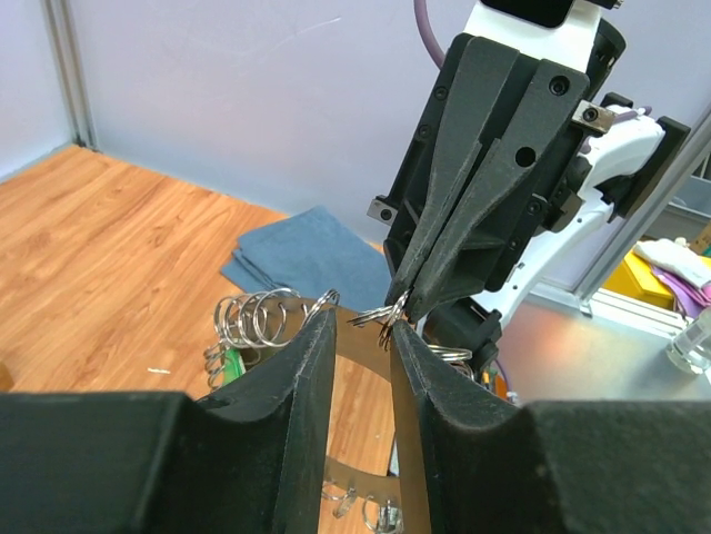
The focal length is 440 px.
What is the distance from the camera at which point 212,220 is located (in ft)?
2.448

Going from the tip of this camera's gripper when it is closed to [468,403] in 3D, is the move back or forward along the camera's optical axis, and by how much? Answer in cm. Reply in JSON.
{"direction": "back", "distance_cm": 7.4}

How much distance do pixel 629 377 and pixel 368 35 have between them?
67.3 centimetres

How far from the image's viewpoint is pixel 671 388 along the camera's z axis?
69.2 cm

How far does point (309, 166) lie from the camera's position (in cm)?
80.2

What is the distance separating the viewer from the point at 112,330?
0.543 m

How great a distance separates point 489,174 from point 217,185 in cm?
79.6

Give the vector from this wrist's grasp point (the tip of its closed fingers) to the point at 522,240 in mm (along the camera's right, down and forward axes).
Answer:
(76, -33, 54)

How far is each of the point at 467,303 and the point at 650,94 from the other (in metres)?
0.410

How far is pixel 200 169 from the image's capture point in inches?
33.78

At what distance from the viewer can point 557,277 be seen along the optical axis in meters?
0.817

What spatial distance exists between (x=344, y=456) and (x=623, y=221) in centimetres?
58.6

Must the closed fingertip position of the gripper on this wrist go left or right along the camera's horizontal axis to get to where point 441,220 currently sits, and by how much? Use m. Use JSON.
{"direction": "right", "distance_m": 0.029}

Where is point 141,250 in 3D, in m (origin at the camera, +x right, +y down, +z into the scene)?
(-0.336, -0.030, 0.656)

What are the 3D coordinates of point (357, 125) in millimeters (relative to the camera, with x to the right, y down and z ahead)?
(-9, -246, 734)

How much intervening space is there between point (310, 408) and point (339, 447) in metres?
0.446

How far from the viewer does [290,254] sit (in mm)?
696

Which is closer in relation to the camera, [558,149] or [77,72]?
[558,149]

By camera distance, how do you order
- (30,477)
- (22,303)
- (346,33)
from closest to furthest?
(30,477) < (22,303) < (346,33)

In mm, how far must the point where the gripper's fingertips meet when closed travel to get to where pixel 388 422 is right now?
426

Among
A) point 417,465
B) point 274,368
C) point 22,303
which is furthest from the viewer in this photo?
point 22,303

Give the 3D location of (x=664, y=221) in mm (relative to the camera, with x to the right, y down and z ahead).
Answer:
(1313, -212, 1862)

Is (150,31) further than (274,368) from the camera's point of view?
Yes

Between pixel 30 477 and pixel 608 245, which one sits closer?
pixel 30 477

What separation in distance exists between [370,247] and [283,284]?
182mm

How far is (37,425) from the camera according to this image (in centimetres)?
3.3

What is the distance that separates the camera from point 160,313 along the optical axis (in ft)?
1.904
